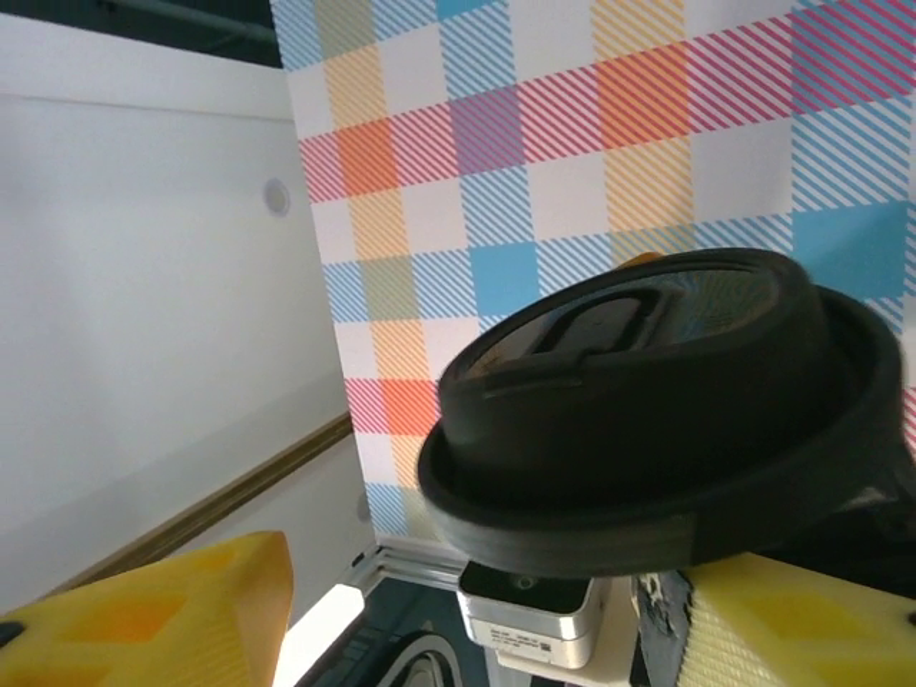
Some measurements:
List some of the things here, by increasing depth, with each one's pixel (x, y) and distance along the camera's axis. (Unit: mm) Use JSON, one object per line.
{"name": "black plastic cup lid", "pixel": [706, 405], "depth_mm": 74}
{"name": "silver camera", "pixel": [556, 621], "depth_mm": 164}

